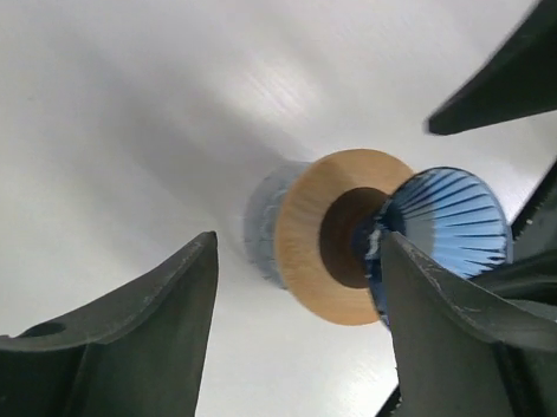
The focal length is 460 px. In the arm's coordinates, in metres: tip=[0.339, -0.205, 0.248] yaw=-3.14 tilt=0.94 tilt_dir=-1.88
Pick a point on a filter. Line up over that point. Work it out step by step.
Filter: at (445, 209)
Spot straight below the gripper: (187, 208)
Offset right in the image ≈ 0.119 m
Offset up in the image ≈ 0.004 m
Image right, in the arm's axes = (cos(yaw), sin(yaw)) = (cos(-3.14), sin(-3.14)) = (-1.000, -0.002)
Image up, in the arm's axes = (-sin(yaw), cos(yaw)) = (0.002, -1.000)
Move = offset right × image right + offset up × image up = 0.119 × (-1.000, -0.002) + 0.004 × (0.002, -1.000) = (-0.119, -0.004) m
Target = tip + move = (0.339, -0.205) + (-0.119, -0.004) = (0.220, -0.209) m
Length of the move = √((-0.119)² + (-0.004)²) = 0.119 m
Lined up already (within 0.02 m)? 0.119 ≥ 0.02, so no
